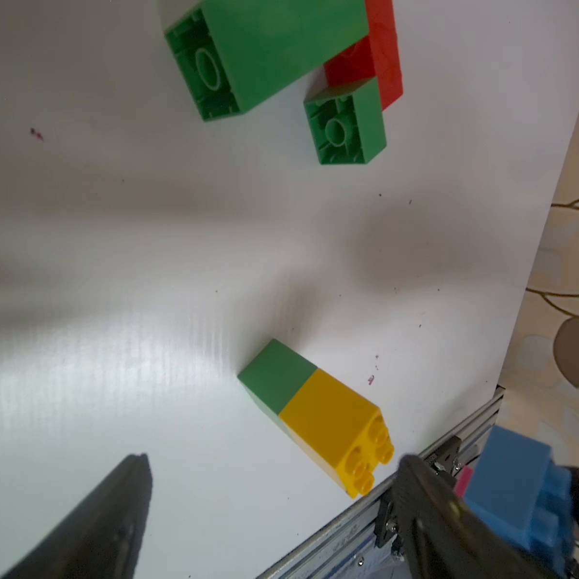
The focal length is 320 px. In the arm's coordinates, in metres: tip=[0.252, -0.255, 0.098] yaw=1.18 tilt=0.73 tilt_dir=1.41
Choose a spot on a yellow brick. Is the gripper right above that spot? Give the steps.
Yellow brick: pixel (334, 423)
Spot straight below the gripper: (163, 362)
Gap right in the picture: about 0.050 m
Gap up in the picture: about -0.021 m
Picture right, in the arm's axes = (cos(yaw), sin(yaw)) = (cos(1.18), sin(1.18)) = (0.381, 0.925)
Picture up, in the arm's axes = (-sin(yaw), cos(yaw)) = (-0.925, 0.381)
Move = gap right * picture right + gap up * picture up = 0.050 * (0.381, 0.925) + (-0.021) * (-0.925, 0.381) = (0.038, 0.038) m
Target = tip + move = (0.252, -0.255) + (0.038, 0.038) = (0.290, -0.217) m
Distance to move = sqrt(0.038^2 + 0.038^2) = 0.054 m
Lined up (within 0.02 m)? 0.054 >= 0.02, so no
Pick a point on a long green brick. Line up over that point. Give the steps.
Long green brick: pixel (244, 47)
Spot straight below the gripper: (163, 362)
Gap right in the picture: about 0.026 m
Gap up in the picture: about 0.117 m
Picture right, in the arm's axes = (cos(yaw), sin(yaw)) = (cos(1.18), sin(1.18)) = (0.381, 0.925)
Picture up, in the arm's axes = (-sin(yaw), cos(yaw)) = (-0.925, 0.381)
Move = gap right * picture right + gap up * picture up = 0.026 * (0.381, 0.925) + 0.117 * (-0.925, 0.381) = (-0.098, 0.069) m
Target = tip + move = (0.252, -0.255) + (-0.098, 0.069) = (0.154, -0.186) m
Distance to move = sqrt((-0.098)^2 + 0.069^2) = 0.120 m
Lined up before the move (within 0.02 m)? 0.120 >= 0.02, so no
